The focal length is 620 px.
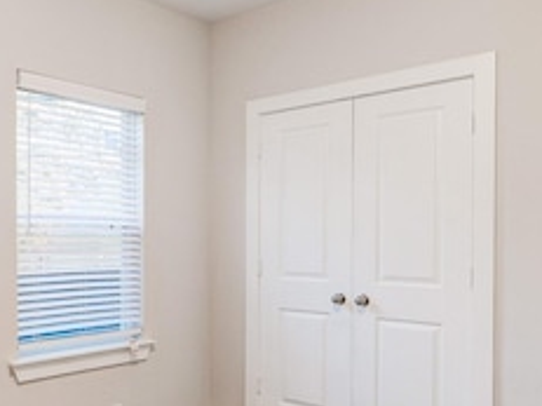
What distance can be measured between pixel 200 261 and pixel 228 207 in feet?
1.40

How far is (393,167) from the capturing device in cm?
370

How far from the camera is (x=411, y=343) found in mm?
3596

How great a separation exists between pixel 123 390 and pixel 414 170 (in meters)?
2.12

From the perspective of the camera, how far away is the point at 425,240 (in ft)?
11.8

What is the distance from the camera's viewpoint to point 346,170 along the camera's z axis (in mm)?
3868

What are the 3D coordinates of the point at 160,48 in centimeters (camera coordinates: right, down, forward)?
(-76, -101, 411)

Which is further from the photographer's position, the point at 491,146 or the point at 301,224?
the point at 301,224

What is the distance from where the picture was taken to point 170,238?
4.10m

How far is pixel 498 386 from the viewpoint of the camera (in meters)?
3.32

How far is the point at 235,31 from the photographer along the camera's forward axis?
4.40 metres

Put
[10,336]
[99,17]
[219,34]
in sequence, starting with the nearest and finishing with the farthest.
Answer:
[10,336] < [99,17] < [219,34]

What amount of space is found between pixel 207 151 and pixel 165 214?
0.63 meters

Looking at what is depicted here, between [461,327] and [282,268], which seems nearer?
[461,327]

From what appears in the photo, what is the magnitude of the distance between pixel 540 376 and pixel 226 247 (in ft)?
6.57

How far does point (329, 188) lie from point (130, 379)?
5.56 ft

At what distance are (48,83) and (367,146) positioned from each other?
1.85m

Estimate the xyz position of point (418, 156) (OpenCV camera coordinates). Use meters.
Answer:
(0.75, -0.24, 3.63)

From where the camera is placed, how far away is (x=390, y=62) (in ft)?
12.3

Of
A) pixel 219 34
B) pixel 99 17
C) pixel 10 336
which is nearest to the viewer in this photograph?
pixel 10 336

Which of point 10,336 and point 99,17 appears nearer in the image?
point 10,336

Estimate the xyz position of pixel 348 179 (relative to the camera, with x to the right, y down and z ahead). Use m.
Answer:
(0.41, -0.12, 3.86)

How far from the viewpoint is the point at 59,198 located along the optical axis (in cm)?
339
